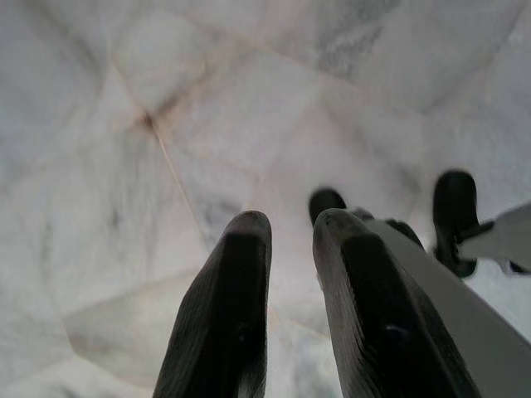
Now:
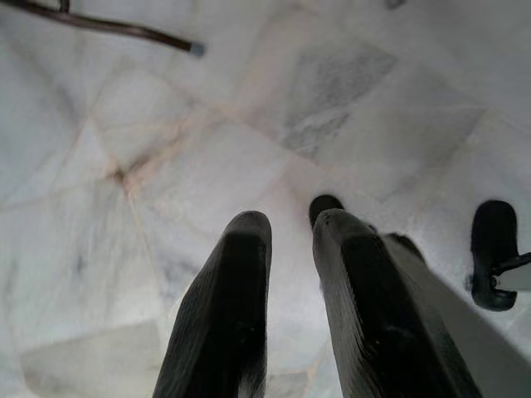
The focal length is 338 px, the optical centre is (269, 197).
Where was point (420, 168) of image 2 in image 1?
[462, 75]
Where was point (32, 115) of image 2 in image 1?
[50, 74]
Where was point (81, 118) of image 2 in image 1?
[102, 69]
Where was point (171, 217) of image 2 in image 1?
[206, 157]
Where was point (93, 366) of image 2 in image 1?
[139, 322]
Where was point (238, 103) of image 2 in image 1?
[265, 31]
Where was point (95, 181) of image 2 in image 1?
[124, 130]
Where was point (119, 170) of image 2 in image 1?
[148, 116]
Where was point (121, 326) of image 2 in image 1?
[164, 277]
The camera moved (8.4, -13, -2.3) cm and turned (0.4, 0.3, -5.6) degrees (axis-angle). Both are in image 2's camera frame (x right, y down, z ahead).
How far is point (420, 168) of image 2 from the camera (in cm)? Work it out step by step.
Match in image 1: (462, 75)
Lens distortion: small
Corrected for the turn = (462, 75) rotated by (-0.4, -0.3, 5.6) degrees = (470, 97)
Disparity in y = 97 - 168 = -71 px
Pixels from centre = 97 - 197 = -100 px
Depth = (focal length * move down - pixels from centre * move ahead) / disparity = (338 * (-13) - (-100) * (-2.3)) / (-71) = (-4394 - 230) / (-71) = -4624 / (-71) = 65.1 cm
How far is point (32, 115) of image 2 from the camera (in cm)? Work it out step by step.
Match in image 1: (50, 74)
Lens distortion: small
Corrected for the turn = (50, 74) rotated by (-0.4, -0.3, 5.6) degrees = (61, 55)
Disparity in y = 55 - 115 = -60 px
Pixels from centre = 55 - 197 = -142 px
Depth = (focal length * move down - pixels from centre * move ahead) / disparity = (338 * (-13) - (-142) * (-2.3)) / (-60) = (-4394 - 326.6) / (-60) = -4720.6 / (-60) = 78.7 cm
